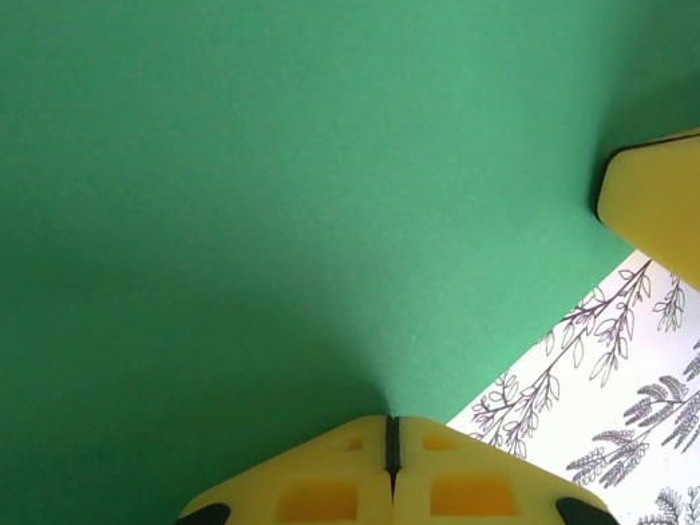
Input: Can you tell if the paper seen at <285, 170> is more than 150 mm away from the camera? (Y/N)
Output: N
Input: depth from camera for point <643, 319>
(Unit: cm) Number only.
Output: 12.8
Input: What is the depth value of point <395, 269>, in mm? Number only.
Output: 87
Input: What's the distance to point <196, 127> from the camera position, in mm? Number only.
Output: 68
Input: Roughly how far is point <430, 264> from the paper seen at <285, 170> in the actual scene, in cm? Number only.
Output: 3.1
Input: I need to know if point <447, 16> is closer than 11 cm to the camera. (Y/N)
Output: Y
